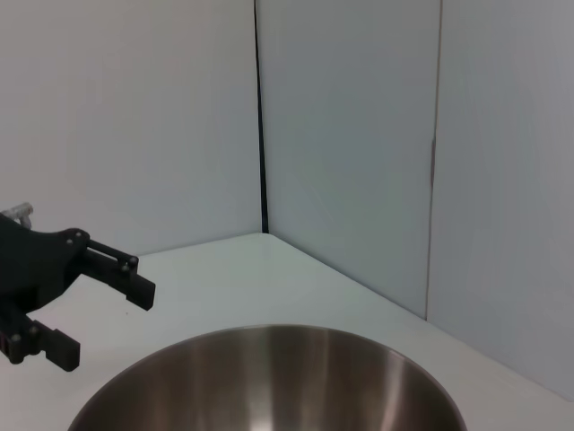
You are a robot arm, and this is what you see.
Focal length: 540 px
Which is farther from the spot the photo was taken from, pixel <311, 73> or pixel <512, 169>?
pixel <311, 73>

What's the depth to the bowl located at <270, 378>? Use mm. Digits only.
402

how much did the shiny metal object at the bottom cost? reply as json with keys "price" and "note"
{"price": null, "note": "can't tell the price from a photo"}

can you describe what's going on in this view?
a black gripper with two fingers reaches in from the left over a plain white surface. a shiny, rounded metal object fills much of the bottom of the view, and plain pale panels stand behind it all.

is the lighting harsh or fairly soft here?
fairly soft and even

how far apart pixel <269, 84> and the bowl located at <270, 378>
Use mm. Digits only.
539

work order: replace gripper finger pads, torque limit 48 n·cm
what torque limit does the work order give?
the work order gives a torque limit of 48 n·cm.

